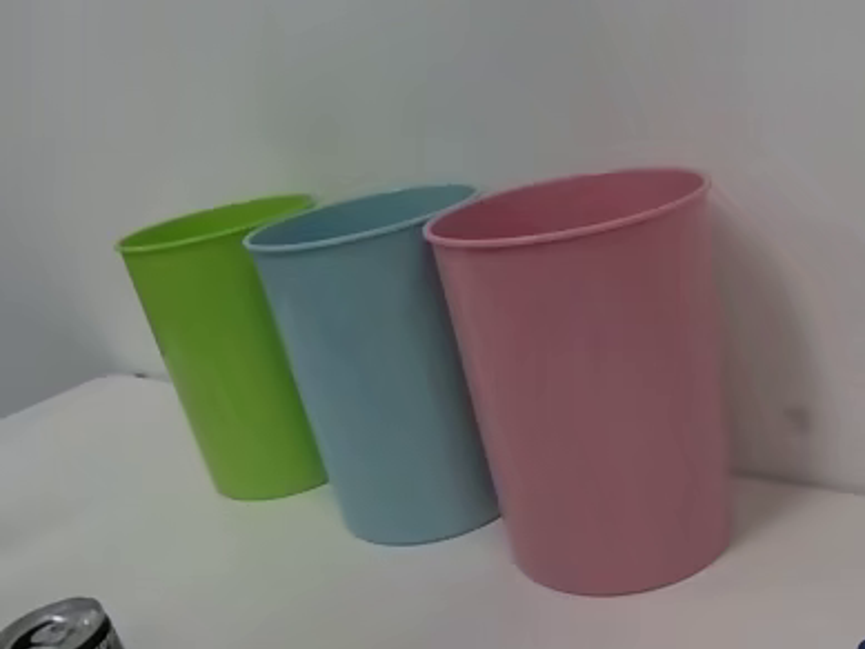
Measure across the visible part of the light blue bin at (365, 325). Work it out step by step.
Real span ≈ 26.3 cm
Edges: (359, 198), (384, 543)
Apparent span = √((384 - 359)² + (543 - 198)²) = 346 px
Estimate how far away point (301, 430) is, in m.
0.714
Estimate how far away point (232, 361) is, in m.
0.677
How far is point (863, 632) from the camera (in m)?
0.456
